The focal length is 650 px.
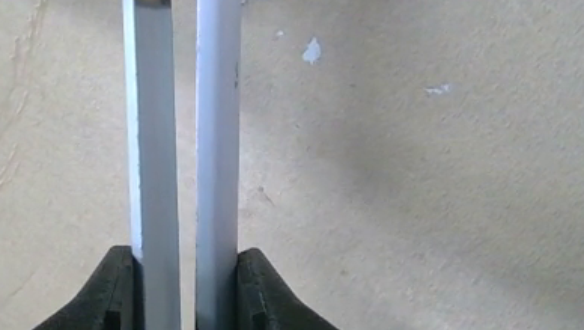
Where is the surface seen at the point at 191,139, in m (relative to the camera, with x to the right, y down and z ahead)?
(-0.033, -0.008, 0.208)

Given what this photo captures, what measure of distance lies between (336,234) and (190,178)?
0.05 metres

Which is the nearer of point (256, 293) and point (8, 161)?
point (256, 293)

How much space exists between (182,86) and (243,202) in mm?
42

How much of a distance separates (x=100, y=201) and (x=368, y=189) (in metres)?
0.10

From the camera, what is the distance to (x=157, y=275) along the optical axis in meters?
0.13

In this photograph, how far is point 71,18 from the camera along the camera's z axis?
214 mm

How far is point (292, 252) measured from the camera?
20.9 cm

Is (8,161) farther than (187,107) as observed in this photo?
Yes

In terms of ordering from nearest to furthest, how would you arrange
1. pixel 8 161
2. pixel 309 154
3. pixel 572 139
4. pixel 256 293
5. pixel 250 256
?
pixel 256 293, pixel 250 256, pixel 572 139, pixel 309 154, pixel 8 161

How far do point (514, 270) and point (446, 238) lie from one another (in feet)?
0.07

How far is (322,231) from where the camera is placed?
0.20 metres

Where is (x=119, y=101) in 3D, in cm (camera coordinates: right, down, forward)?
(-5.9, -2.1, 21.5)

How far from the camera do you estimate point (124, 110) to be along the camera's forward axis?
0.708 ft

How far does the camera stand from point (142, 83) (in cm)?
12.5

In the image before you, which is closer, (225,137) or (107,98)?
(225,137)

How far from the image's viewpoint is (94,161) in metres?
0.22

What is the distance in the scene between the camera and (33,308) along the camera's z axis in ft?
0.80

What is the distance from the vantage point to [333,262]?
0.676 feet

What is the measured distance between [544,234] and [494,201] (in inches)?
0.61

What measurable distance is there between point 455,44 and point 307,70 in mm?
41

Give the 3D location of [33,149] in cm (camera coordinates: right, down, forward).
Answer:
(-9.5, -0.6, 22.9)

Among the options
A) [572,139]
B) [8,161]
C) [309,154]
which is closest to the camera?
[572,139]
